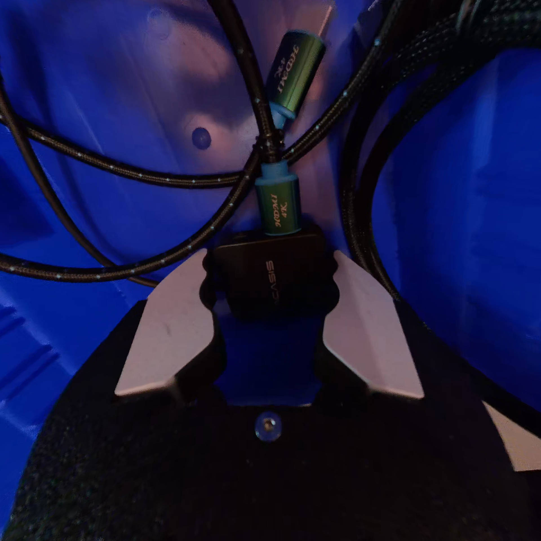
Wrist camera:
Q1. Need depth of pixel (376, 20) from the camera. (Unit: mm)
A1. 84

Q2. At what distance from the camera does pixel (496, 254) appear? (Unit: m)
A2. 0.08

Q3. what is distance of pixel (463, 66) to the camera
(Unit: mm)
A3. 55

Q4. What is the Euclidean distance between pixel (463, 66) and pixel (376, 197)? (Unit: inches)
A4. 3

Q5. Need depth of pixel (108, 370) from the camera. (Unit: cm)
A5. 6

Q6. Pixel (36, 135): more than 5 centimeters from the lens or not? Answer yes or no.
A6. yes

